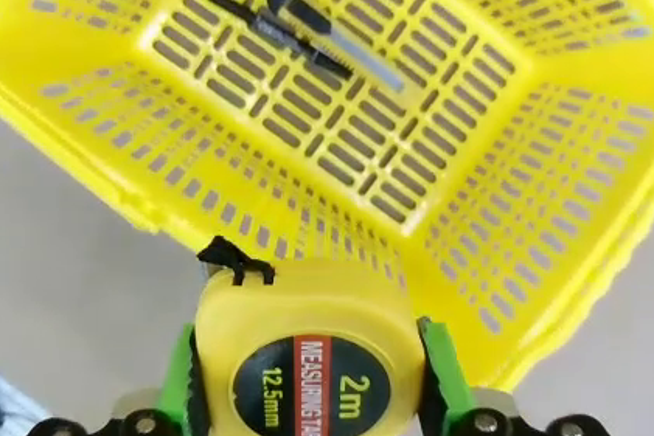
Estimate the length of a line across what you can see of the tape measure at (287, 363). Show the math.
Real size ≈ 4.8 cm
Edge pixels: (205, 376), (421, 344)
Apparent size = √((421 − 205)² + (376 − 344)²) = 218 px
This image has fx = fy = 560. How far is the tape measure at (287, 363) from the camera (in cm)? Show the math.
Distance = focal length × real size ÷ apparent size = 560 × 4.8 ÷ 218 = 12.3 cm
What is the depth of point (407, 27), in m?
0.43
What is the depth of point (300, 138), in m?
0.45
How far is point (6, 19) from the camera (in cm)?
25.6
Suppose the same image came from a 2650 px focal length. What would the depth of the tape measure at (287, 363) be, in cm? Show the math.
Distance = focal length × real size ÷ apparent size = 2650 × 4.8 ÷ 218 = 58.3 cm
